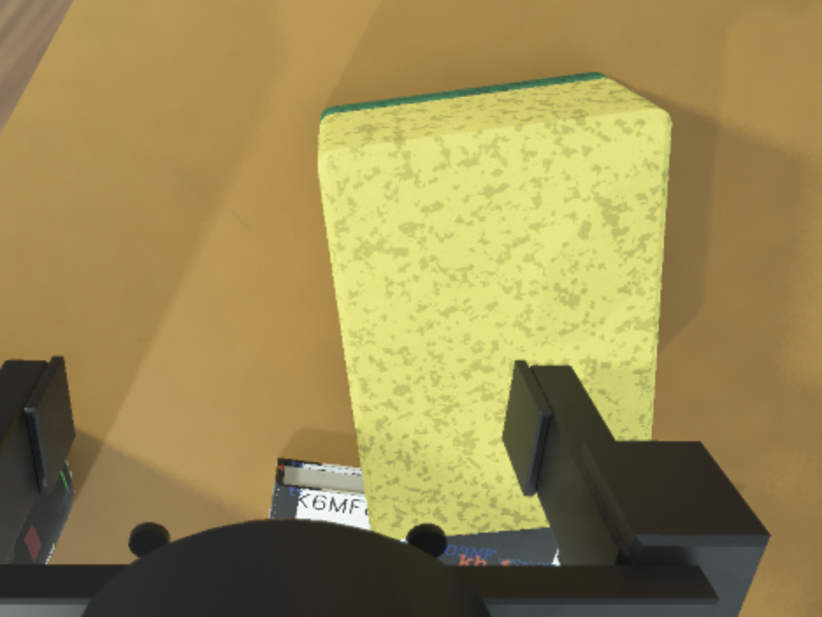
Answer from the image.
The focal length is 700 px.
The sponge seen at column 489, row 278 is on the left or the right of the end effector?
Right.
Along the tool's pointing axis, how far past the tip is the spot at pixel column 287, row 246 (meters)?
0.051 m.
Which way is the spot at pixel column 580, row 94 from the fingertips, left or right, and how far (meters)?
Right 0.061 m.
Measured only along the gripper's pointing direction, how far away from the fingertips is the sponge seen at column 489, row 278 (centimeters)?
1.3 cm.
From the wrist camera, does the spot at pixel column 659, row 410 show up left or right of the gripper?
Right.
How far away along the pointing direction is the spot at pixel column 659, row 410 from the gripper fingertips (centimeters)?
4.6 cm.
